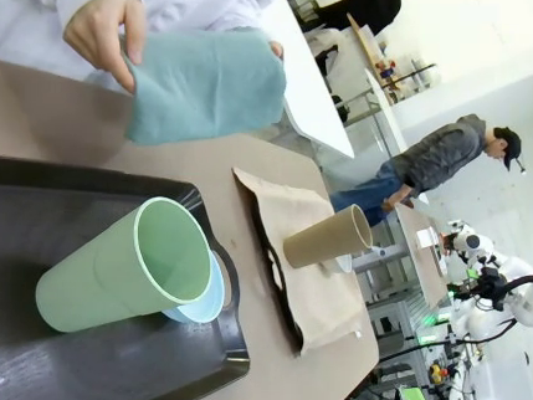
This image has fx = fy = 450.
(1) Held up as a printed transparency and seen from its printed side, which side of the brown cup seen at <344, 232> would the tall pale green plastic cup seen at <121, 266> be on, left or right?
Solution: left
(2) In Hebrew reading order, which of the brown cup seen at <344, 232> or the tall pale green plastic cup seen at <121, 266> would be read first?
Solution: the brown cup
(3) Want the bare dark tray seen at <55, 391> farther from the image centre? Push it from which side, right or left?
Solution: right
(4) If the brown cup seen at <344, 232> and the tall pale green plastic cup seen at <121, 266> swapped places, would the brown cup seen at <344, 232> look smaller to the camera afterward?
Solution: no
